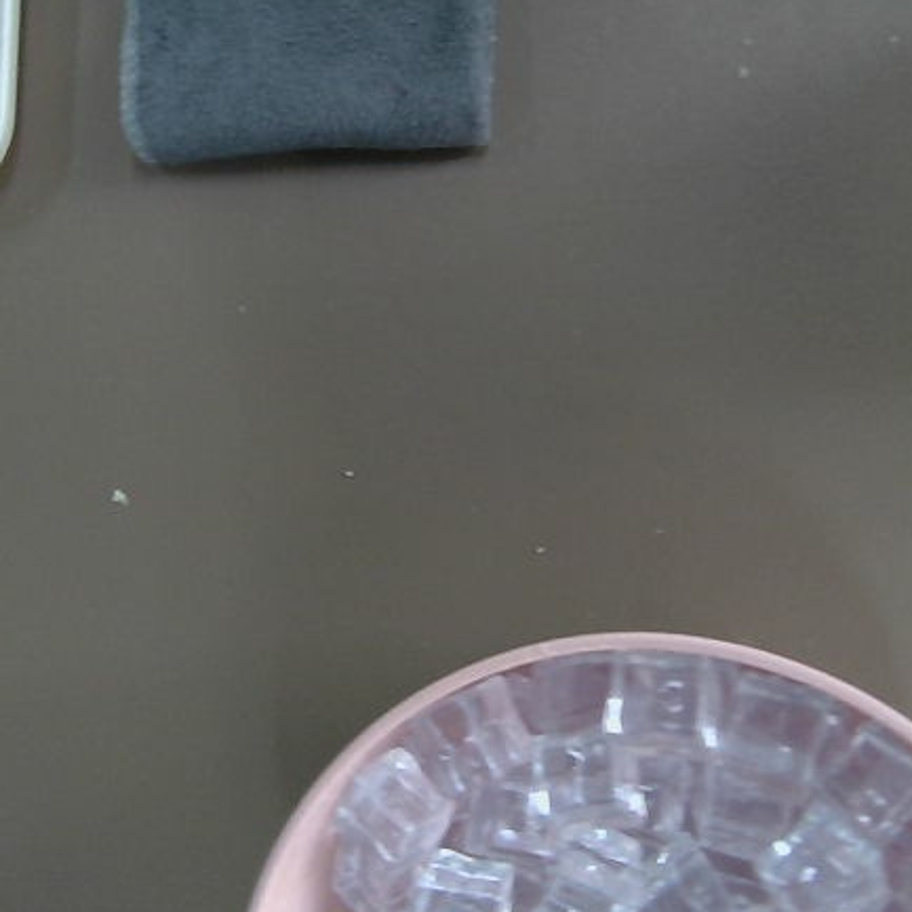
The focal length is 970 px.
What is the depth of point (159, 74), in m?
0.33
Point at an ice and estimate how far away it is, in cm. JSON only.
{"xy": [879, 780], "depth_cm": 26.1}
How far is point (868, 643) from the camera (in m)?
0.32
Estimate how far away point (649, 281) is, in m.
0.32
